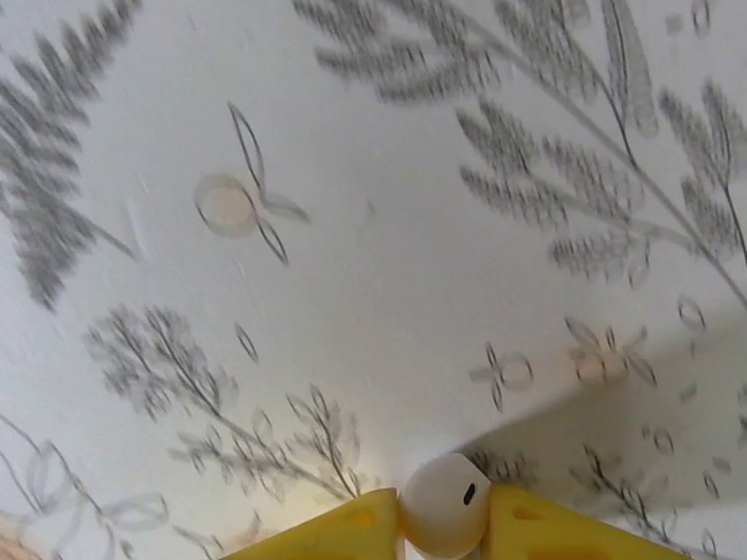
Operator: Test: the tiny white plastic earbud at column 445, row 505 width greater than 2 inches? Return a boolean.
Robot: false
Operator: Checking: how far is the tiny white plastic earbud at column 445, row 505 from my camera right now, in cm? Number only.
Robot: 8.6
